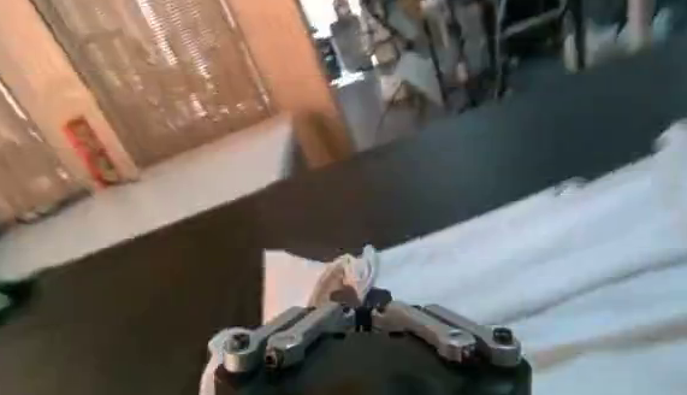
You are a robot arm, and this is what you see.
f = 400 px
* **depth reading for pixel column 394, row 16 (m):** 3.75
* **pixel column 179, row 29 observed depth (m):** 1.25
* **range to pixel column 203, row 46 (m):** 1.27
* **camera range to pixel column 468, row 224 (m):** 0.37
